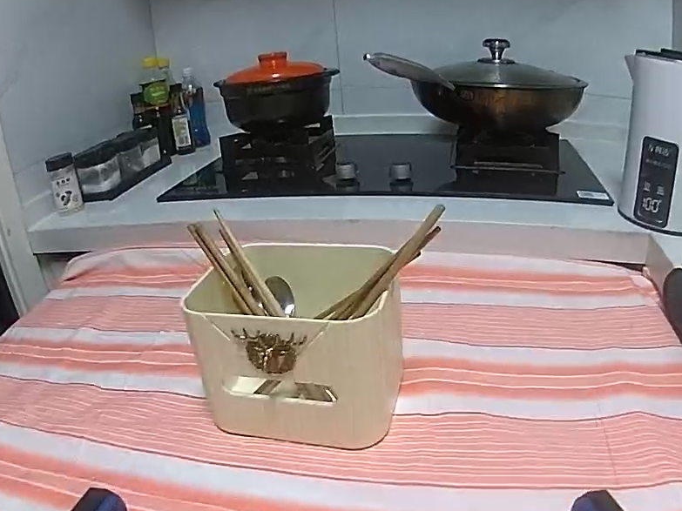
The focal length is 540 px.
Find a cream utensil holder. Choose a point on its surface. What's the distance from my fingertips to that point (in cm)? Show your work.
Where the fingertips would meet: pixel (350, 480), depth ≈ 12.9 cm
Cream utensil holder: pixel (309, 381), depth ≈ 40.4 cm
Forward = object depth - fingertip depth = 40.4 - 12.9 = 27.5 cm
Right of the fingertips ≈ -2.9 cm
Down from the fingertips ≈ 0.1 cm
Distance = √(forward² + right² + down²) = √(27.5² + (-2.9)² + 0.1²) = 27.7 cm
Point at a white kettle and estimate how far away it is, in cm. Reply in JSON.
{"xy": [671, 172], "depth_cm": 57.9}
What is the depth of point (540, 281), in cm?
64.0
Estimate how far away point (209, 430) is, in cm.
46.5
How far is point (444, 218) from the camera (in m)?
0.698
